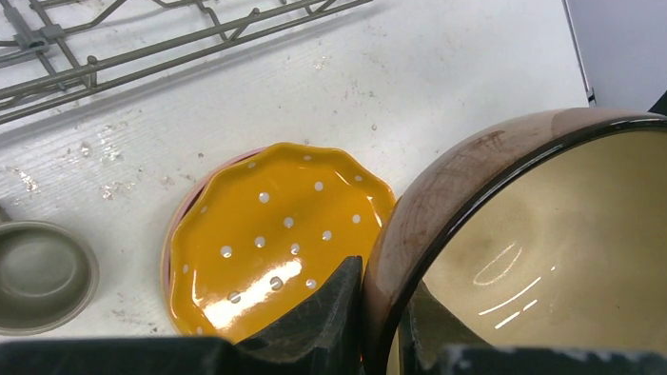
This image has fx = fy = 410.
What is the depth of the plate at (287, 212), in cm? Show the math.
Actual span ≈ 17.3 cm
Opposite edges: (167, 297), (363, 169)
Apparent span = √((363 - 167)² + (297 - 169)²) = 234 px
Distance from the camera = focal length · actual span / apparent span = 410 · 17.3 / 234 = 30.3 cm
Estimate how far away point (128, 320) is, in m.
0.309
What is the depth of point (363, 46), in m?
0.420
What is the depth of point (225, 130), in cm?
34.5
